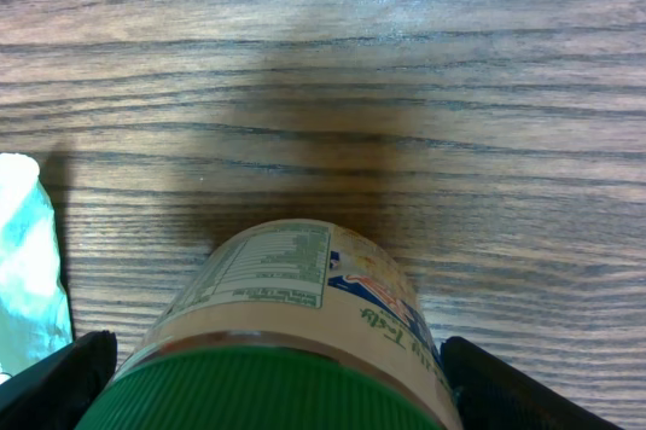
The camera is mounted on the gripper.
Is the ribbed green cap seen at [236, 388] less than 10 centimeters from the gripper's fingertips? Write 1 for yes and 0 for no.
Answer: 1
